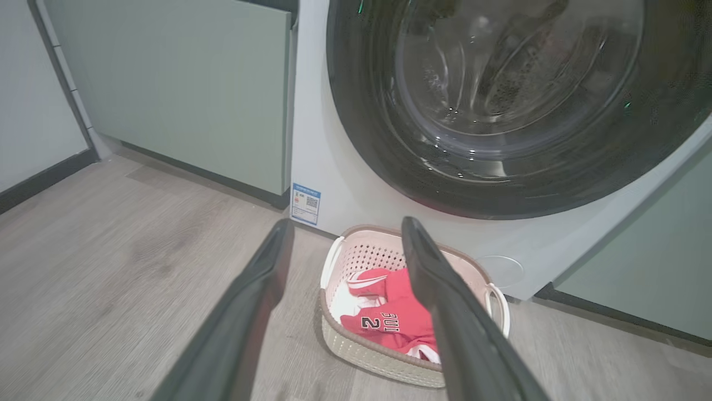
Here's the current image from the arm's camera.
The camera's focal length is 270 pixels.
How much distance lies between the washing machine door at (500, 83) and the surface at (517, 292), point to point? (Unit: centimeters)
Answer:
~48.1 centimeters
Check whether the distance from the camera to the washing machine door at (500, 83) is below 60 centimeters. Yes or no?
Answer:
yes
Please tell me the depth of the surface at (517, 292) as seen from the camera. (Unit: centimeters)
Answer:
~64.3 centimeters
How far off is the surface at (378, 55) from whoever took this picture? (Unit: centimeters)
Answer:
~39.5 centimeters
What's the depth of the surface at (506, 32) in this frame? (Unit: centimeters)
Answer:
~37.6 centimeters
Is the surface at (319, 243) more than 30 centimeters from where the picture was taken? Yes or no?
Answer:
yes
